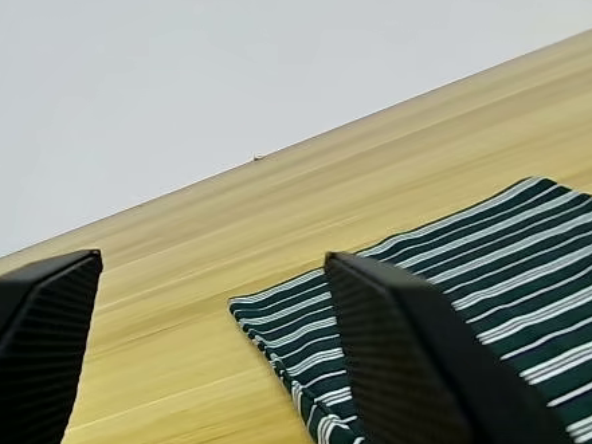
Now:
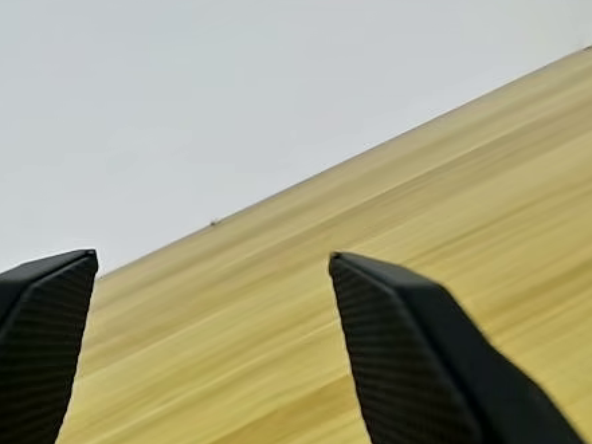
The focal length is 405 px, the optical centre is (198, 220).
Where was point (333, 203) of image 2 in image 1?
[367, 141]
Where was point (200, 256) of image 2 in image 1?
[237, 184]
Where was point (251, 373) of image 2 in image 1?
[257, 259]
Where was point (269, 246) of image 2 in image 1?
[298, 175]
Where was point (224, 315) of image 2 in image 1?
[246, 224]
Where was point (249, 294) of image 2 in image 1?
[270, 209]
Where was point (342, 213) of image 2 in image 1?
[373, 150]
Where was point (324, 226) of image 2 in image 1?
[352, 159]
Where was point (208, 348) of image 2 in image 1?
[228, 244]
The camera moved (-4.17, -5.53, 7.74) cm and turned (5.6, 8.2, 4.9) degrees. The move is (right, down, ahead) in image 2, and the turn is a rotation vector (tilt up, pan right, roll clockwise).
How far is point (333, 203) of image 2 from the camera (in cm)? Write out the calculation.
Match in image 1: (367, 141)
Lens distortion: small
Corrected for the turn = (367, 141) rotated by (-5.6, -8.2, -4.9) degrees = (295, 173)
Shift in x = 295 - 333 = -38 px
Pixels from centre = 295 - 198 = 97 px
Depth = (focal length · move right - pixels from centre · move ahead) / shift = (405 · (-4.17) - 97 · 7.74) / (-38) = (-1688.85 - 750.78) / (-38) = -2439.63 / (-38) = 64.2 cm
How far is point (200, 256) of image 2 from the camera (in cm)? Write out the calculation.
Match in image 1: (237, 184)
Lens distortion: small
Corrected for the turn = (237, 184) rotated by (-5.6, -8.2, -4.9) degrees = (177, 223)
Shift in y = 223 - 256 = -33 px
Pixels from centre = 223 - 220 = 3 px
Depth = (focal length · move down - pixels from centre · move ahead) / shift = (405 · (-5.53) - 3 · 7.74) / (-33) = (-2239.65 - 23.22) / (-33) = -2262.87 / (-33) = 68.6 cm
